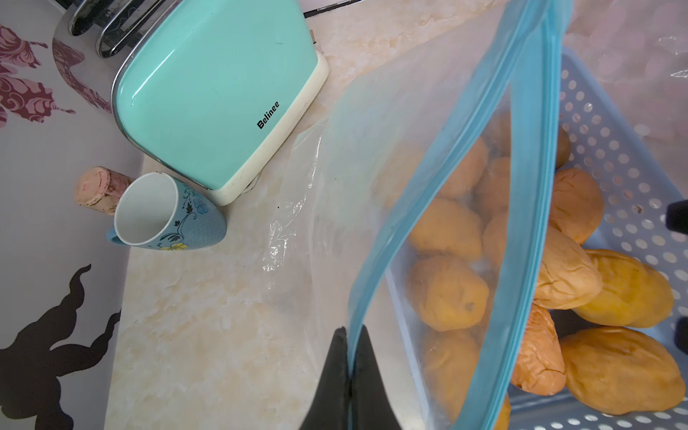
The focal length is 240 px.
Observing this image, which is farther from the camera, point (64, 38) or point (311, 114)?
point (311, 114)

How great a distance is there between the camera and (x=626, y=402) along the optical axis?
0.629 feet

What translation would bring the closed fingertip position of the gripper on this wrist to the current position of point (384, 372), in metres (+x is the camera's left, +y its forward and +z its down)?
(-0.038, 0.152, 0.110)

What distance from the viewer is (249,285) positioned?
32.6 centimetres

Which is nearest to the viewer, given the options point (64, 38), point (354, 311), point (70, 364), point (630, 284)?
point (354, 311)

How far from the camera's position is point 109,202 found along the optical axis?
10.98 inches

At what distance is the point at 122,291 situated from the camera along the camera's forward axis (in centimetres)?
40.7

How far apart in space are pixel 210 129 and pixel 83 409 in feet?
1.366

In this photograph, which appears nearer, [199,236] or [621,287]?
[621,287]

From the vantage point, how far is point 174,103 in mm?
233

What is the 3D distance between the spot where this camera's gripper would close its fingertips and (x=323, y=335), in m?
0.219

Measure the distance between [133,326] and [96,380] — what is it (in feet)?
0.374

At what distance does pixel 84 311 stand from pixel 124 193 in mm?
230

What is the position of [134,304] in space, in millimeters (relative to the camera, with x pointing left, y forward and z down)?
(307, 347, 133)

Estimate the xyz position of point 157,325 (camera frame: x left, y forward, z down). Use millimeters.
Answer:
(262, 332, 155)

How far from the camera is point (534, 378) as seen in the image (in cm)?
19.7

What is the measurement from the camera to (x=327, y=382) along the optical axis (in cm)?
6.8

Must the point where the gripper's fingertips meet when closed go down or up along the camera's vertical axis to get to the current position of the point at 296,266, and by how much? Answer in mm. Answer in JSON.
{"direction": "down", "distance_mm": 25}

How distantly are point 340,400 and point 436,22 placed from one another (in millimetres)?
504

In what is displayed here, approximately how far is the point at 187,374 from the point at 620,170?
0.536 meters

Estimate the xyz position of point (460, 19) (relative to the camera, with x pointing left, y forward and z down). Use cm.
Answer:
(-18.9, 39.8, -29.0)

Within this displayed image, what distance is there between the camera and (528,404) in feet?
0.791

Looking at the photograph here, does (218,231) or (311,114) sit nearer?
(218,231)

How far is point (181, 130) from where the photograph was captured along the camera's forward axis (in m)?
0.251

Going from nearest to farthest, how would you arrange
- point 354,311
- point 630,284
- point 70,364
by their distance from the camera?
point 354,311 < point 630,284 < point 70,364

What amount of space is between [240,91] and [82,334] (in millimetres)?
409

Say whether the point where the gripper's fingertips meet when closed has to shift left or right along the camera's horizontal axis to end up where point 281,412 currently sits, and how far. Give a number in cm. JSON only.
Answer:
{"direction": "left", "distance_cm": 7.6}
